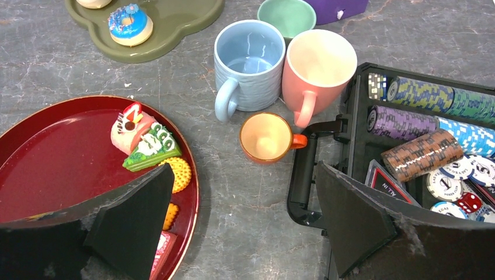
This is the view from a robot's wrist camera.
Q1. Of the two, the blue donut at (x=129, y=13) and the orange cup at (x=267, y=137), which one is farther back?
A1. blue donut

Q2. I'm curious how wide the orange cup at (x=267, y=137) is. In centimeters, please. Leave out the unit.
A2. 6.5

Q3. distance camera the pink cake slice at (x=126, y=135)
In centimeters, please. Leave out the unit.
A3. 31.3

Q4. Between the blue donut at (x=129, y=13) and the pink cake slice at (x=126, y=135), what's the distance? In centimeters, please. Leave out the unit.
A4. 22.2

